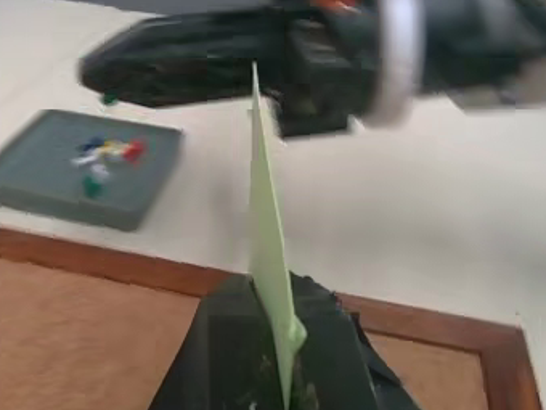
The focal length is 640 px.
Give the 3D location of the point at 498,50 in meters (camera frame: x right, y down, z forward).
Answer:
(0.079, -0.054, 0.234)

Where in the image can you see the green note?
(267, 190)

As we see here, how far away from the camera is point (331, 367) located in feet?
0.223

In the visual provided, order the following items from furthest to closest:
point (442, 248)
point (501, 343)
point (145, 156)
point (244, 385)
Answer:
1. point (145, 156)
2. point (442, 248)
3. point (501, 343)
4. point (244, 385)

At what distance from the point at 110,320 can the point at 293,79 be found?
0.110 m

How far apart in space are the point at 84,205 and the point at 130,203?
2.3 cm

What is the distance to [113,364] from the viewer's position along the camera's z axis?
0.211 metres

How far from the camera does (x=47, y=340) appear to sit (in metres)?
0.216

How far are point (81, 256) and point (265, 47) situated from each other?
0.112m

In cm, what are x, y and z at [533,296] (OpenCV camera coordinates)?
(11.5, 4.1, 29.1)

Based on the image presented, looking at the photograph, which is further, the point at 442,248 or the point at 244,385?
the point at 442,248

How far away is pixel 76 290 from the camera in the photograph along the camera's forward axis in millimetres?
241

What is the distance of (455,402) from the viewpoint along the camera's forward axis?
21.9 centimetres

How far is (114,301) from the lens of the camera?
238 mm

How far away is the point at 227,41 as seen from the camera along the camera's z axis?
229 millimetres

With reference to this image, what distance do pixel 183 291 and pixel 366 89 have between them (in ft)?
0.336

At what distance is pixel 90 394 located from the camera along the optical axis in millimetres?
199

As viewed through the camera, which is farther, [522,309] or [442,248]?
[442,248]
